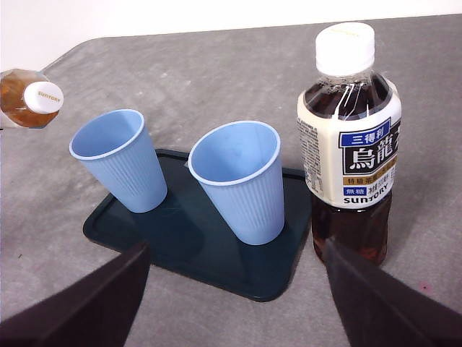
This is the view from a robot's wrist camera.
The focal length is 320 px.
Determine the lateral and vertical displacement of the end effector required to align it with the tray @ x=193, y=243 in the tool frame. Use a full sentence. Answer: To line the gripper up with the tray @ x=193, y=243 in its own frame, it should move 4.8cm left and 12.7cm down.
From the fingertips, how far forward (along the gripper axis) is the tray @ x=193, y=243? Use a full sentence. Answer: The remaining forward travel before the fingers are even with the tray @ x=193, y=243 is 19.5cm.
